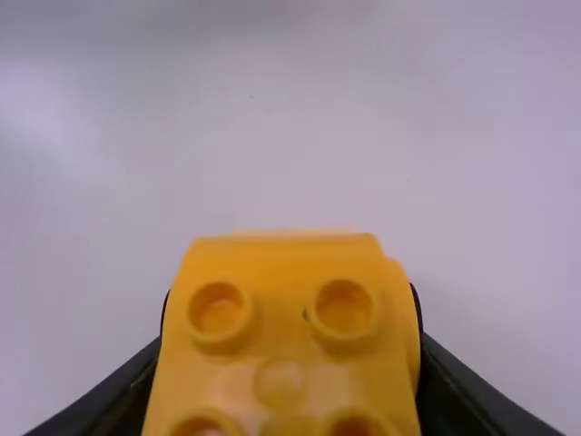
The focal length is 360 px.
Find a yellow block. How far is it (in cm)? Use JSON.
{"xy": [291, 336], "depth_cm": 6.7}
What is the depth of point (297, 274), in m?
0.073
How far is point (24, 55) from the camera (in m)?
0.221
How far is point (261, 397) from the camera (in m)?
0.062
